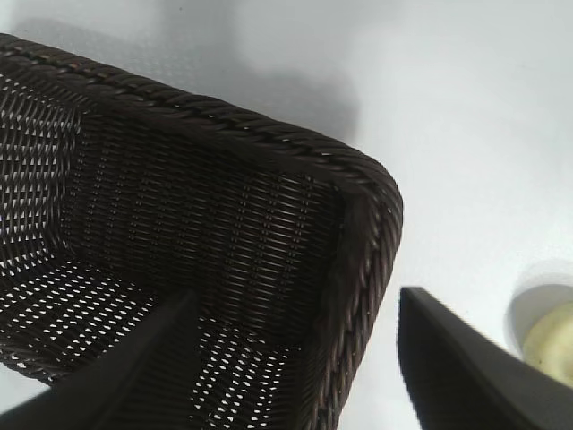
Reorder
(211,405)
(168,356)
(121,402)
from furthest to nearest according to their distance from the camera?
(211,405) > (168,356) > (121,402)

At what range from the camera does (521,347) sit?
0.295 metres

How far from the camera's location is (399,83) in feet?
0.993

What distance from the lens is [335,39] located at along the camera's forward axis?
1.018 feet

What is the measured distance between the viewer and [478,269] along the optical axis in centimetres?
29.8

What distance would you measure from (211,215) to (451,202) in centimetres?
16.5

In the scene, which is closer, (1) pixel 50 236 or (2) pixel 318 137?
(2) pixel 318 137

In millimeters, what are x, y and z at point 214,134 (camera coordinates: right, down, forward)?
(-38, -35, 231)

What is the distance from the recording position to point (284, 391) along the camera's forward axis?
11.39 inches

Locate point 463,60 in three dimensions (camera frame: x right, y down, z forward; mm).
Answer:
(110, -92, 294)

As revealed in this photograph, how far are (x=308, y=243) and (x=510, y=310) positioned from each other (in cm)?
13.6

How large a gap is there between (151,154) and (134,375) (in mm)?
278

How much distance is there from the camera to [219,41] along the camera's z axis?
327 mm

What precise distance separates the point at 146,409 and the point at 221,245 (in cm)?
24.8

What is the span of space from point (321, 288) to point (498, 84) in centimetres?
17.4

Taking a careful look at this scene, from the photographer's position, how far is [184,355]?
10.7 cm

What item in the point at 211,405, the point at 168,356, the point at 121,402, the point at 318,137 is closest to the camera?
the point at 121,402

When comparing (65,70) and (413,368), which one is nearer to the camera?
(413,368)

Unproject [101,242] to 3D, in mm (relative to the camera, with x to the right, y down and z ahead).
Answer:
(-143, 29, 352)

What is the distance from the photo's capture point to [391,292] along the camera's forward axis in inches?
12.25

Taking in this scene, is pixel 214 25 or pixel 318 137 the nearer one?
pixel 318 137

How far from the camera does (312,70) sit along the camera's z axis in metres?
0.314
